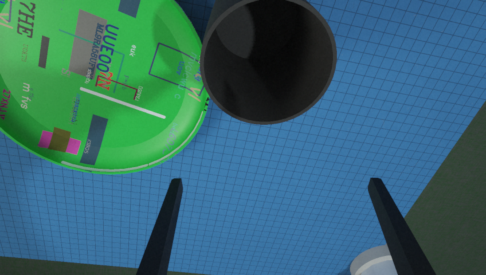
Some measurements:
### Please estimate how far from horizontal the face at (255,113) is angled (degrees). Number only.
89

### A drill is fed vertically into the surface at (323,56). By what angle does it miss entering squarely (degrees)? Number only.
88

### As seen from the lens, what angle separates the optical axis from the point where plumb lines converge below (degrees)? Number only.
34

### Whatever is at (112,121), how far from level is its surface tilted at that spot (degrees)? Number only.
0

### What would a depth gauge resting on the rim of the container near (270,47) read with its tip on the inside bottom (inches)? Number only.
4.0

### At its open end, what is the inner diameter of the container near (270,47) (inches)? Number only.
3.0

